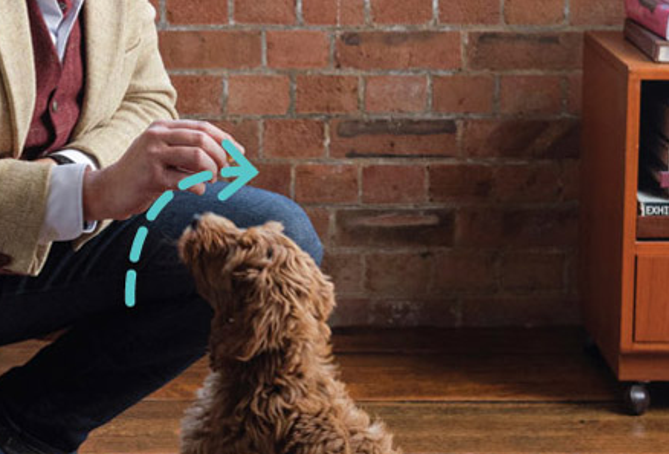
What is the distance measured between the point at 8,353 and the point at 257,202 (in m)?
1.05

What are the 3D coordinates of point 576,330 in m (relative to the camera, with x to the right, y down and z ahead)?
(0.47, 0.20, 3.43)

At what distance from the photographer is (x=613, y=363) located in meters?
3.04

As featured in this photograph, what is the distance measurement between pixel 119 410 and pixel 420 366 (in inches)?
36.3

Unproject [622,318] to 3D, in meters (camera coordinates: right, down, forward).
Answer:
(0.48, 0.15, 2.95)

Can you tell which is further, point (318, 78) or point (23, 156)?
point (318, 78)

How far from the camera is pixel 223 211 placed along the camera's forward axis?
2.30 meters

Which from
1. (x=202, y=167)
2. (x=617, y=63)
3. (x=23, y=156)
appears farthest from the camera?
(x=617, y=63)

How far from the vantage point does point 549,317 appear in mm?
3456

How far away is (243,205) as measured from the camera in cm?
231

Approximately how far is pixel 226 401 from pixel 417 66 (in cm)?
146

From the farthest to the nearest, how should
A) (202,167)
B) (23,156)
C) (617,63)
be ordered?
(617,63)
(23,156)
(202,167)

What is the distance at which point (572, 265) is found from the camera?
344cm

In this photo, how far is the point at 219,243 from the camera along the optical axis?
6.11 feet

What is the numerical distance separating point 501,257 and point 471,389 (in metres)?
0.42

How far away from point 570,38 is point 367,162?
1.49 ft

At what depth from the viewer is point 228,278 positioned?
73.8 inches

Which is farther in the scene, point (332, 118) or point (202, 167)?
point (332, 118)

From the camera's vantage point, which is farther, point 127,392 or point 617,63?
point 617,63

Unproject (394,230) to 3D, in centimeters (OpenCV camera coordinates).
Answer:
(12, 1, 338)

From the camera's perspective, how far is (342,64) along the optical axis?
3290 millimetres

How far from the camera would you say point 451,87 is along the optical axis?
10.9ft

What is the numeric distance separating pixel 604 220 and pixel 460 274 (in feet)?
1.33
